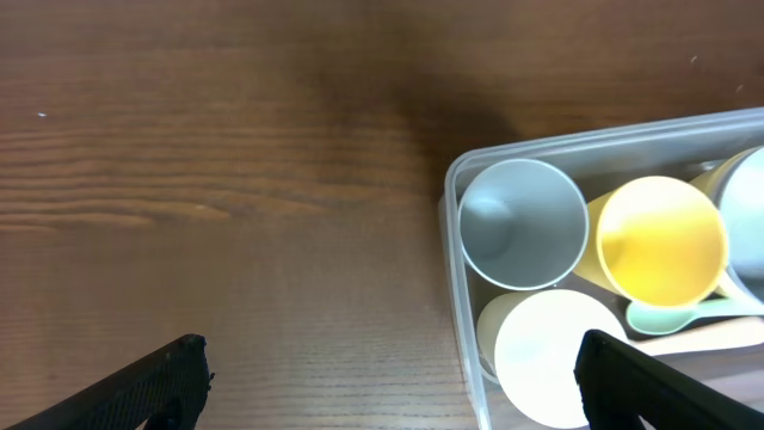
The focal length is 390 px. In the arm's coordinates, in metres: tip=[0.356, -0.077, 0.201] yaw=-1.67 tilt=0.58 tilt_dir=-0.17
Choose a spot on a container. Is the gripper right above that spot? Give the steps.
Container: at (677, 148)
Spot straight below the gripper: (369, 292)
Offset right in the image ≈ 0.200 m
Offset up in the image ≈ 0.100 m
Image right, in the arm's axes = (cos(yaw), sin(yaw)) = (cos(-1.67), sin(-1.67)) = (-0.099, -0.995)
Image up, in the arm's axes = (-sin(yaw), cos(yaw)) = (0.995, -0.099)
Move = offset right · image right + offset up · image up = 0.200 · (-0.099, -0.995) + 0.100 · (0.995, -0.099) = (0.080, -0.209) m
Goal = tip + move = (0.356, -0.077) + (0.080, -0.209) = (0.436, -0.286) m
Distance to move = √(0.080² + (-0.209)²) = 0.224 m
Lined up (within 0.02 m)? 0.224 ≥ 0.02, so no
